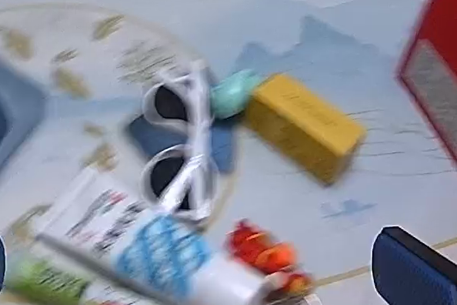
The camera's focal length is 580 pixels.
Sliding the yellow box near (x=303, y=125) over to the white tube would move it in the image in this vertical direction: down.
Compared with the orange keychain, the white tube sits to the left in the photo.
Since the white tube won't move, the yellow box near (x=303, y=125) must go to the left in the image to meet it.
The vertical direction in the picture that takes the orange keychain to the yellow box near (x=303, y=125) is up.
